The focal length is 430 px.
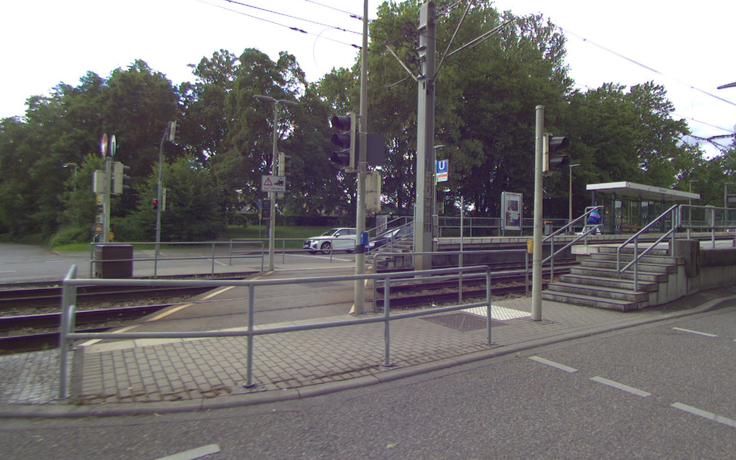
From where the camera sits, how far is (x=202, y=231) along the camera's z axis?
29.9 metres

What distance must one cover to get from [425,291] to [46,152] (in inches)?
1614

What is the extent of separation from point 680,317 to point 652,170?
2096 inches

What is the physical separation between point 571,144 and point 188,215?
113ft

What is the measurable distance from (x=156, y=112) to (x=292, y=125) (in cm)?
1336

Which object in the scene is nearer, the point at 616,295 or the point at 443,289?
the point at 616,295

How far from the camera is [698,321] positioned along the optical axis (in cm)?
675

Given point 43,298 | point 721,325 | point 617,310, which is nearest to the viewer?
point 721,325

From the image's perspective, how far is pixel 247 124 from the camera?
103 feet

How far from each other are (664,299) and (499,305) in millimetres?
3420

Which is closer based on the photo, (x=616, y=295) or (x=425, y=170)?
(x=616, y=295)

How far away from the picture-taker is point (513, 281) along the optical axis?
12.2 metres

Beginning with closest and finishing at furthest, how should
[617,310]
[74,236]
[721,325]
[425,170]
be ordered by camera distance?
1. [721,325]
2. [617,310]
3. [425,170]
4. [74,236]

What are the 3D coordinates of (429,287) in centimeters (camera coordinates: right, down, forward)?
(153, 136, 1072)

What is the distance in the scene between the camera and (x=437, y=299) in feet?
29.9

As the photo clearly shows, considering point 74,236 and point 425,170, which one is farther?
point 74,236

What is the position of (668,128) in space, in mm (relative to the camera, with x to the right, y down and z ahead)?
(37086, -12006, 53523)

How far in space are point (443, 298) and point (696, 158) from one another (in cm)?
7912

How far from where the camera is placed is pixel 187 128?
39.8 m

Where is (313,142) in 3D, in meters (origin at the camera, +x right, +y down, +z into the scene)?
(-4.07, -6.33, 31.98)

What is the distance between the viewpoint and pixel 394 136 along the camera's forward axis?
34121 millimetres

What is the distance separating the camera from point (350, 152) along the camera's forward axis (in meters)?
6.76

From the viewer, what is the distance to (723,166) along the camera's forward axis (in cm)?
6383
